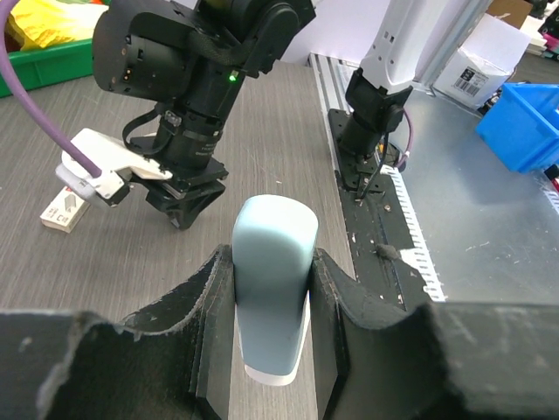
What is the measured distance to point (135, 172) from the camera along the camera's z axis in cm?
28.8

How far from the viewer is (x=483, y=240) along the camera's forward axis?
0.554m

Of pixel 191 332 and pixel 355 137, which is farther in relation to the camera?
pixel 355 137

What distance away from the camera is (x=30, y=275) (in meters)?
0.345

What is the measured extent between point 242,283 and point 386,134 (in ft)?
1.551

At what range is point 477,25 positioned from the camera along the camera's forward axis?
0.730m

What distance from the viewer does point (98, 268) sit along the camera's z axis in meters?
0.368

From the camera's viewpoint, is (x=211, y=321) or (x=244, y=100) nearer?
(x=211, y=321)

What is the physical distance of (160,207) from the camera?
0.315 metres

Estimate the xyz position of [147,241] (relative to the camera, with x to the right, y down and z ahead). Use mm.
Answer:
(-156, 35, 402)

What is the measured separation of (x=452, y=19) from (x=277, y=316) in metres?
0.850

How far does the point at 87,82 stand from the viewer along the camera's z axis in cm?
53.7

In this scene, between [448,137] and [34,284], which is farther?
[448,137]

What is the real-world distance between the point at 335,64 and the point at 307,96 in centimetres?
17.8

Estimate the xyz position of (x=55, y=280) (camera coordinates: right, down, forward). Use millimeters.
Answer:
(-231, 70, 349)

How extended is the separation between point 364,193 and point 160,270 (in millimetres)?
318

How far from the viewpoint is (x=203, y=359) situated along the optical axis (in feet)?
0.245

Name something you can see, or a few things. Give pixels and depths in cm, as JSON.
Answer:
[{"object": "blue bin", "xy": [524, 123], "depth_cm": 65.8}, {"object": "cardboard box", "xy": [489, 52], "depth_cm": 73.8}, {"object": "stapler", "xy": [272, 290], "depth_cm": 12.7}]
